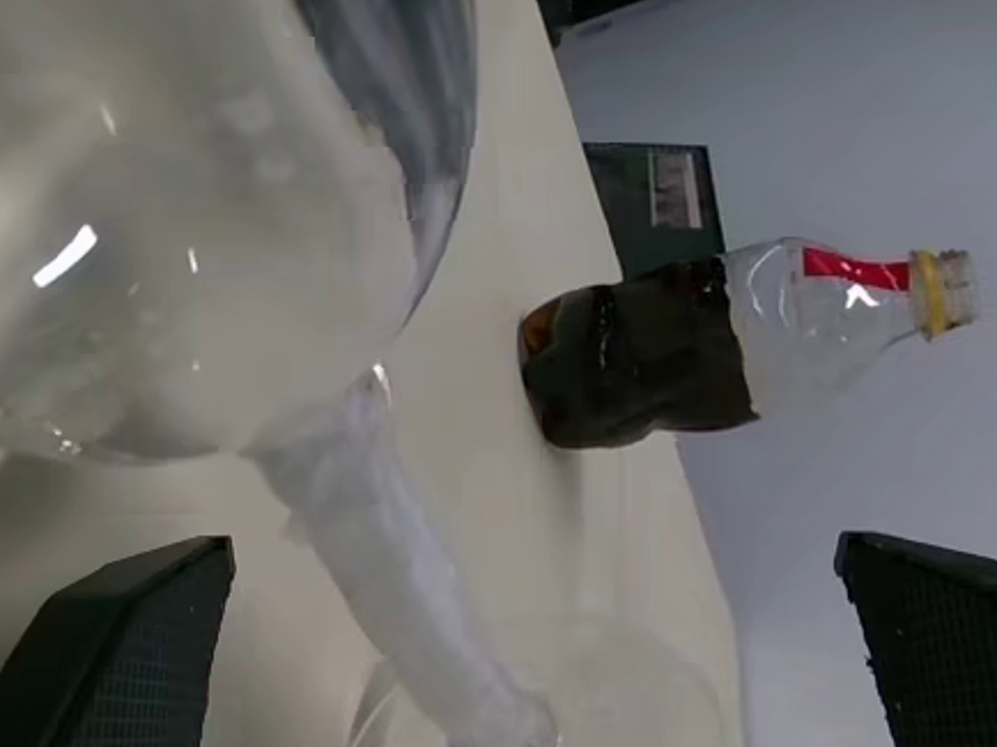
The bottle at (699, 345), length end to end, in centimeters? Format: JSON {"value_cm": 15.7}
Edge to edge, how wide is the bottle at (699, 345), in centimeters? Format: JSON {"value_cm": 6.0}
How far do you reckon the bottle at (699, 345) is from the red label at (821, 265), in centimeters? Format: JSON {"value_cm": 4.8}
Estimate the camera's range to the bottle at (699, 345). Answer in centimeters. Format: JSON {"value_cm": 31.9}
